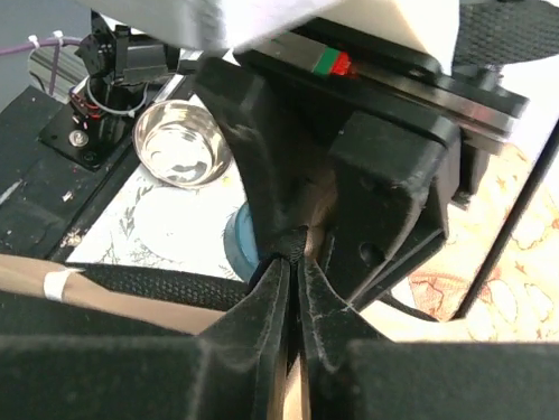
1. Find the difference in distance from the camera, the point at (335,245) versus the point at (344,341). No need to be exact.
Something like 6 cm.
2. Determine whether the point at (49,287) is positioned at a distance of less than 10 cm from the camera. Write 1 for yes and 0 for no.
0
3. Depth estimate for the point at (544,83), please. No need to be exact.
Maybe 64 cm.
4. The point at (211,102) to the point at (22,117), how far? No need to be exact.
Roughly 45 cm.
5. What's the z-distance of the point at (103,198) from the camera? No need to be exact.
Approximately 48 cm.
6. Distance of the point at (22,117) from the lens? No need to be exact.
Its depth is about 48 cm.
7. the point at (211,102) further than 30 cm from cam
Write 1 for yes and 0 for no.
0
